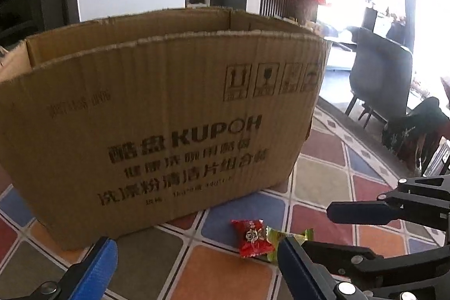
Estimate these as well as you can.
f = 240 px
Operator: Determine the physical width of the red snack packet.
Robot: Around 2.3 cm, I'd say.
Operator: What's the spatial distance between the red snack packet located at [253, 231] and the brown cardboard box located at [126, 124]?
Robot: I get 12.6 cm.
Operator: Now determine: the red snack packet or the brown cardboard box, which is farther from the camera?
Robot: Looks like the red snack packet.
